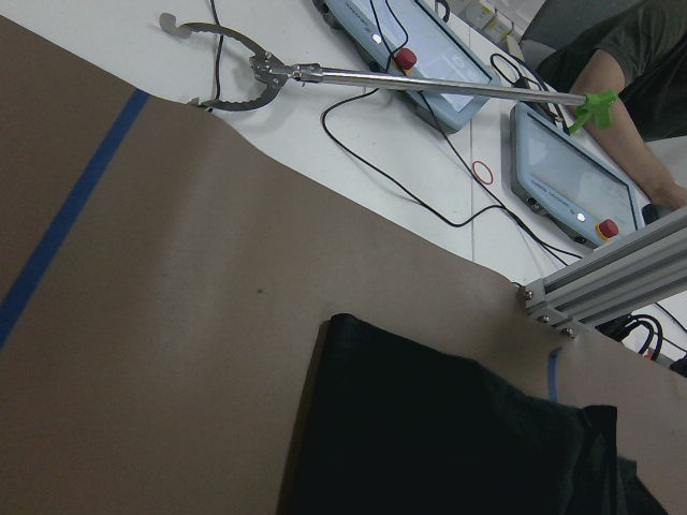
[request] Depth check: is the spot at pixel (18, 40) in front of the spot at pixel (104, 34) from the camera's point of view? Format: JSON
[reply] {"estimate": true}
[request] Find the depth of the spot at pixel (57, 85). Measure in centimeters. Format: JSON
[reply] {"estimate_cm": 32}
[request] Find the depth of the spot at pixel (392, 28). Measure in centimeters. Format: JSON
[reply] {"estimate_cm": 73}
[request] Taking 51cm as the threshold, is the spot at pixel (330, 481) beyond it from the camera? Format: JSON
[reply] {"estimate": false}
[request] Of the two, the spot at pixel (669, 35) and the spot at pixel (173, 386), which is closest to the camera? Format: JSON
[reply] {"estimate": "spot at pixel (173, 386)"}
